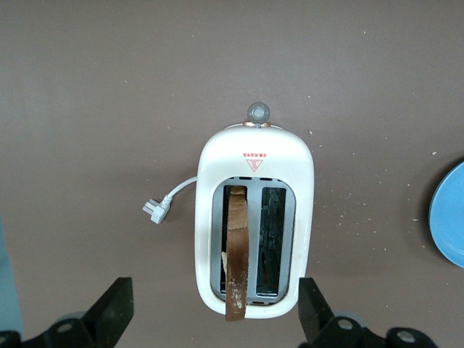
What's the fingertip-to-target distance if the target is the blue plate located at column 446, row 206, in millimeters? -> Around 445 mm, I'd say.
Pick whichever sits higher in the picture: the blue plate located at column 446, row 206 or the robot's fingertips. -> The blue plate located at column 446, row 206 is higher in the picture.
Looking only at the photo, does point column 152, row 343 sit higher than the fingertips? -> No.
